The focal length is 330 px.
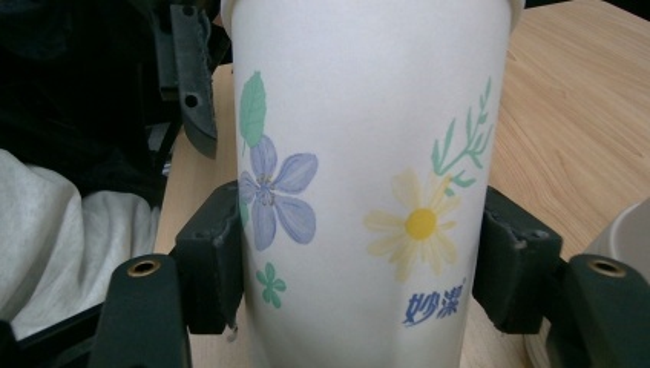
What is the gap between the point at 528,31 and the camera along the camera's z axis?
436 millimetres

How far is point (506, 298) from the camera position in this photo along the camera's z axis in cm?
7.0

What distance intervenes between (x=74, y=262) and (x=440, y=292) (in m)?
0.252

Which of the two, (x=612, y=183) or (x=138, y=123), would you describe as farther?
(x=138, y=123)

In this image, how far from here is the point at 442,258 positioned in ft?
0.212

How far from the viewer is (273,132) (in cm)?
6.1

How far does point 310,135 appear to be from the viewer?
0.192 ft

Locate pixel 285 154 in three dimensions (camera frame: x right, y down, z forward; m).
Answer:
(-0.007, -0.006, 0.061)

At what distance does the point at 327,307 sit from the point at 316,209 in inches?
0.78

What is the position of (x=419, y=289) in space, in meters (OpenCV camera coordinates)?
(0.019, 0.020, 0.064)

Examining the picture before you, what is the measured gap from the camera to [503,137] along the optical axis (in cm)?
30.7

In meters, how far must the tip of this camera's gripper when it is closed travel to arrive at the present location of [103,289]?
0.199

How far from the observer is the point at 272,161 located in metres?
0.063

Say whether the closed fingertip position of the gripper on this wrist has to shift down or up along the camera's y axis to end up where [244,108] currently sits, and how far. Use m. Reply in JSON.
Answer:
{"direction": "up", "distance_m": 0.023}

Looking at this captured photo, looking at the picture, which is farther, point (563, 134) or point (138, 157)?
point (138, 157)

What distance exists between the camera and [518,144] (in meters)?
0.299

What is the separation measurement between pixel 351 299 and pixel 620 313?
42 millimetres

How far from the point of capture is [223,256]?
6.9 cm

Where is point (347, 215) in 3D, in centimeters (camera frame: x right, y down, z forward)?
(0.4, 0.6, 6.0)

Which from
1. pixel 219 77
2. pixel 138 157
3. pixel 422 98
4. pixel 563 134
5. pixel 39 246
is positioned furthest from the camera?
pixel 219 77

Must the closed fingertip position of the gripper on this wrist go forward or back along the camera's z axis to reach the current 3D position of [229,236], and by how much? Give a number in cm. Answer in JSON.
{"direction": "back", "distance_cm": 4.1}

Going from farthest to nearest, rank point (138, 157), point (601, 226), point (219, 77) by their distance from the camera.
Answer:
1. point (219, 77)
2. point (138, 157)
3. point (601, 226)

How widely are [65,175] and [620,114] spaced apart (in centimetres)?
51.2

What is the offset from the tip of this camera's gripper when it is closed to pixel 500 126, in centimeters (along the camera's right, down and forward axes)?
(16.1, -6.4, 20.6)

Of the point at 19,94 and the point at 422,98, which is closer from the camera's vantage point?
the point at 422,98

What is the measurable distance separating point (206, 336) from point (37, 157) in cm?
20.6
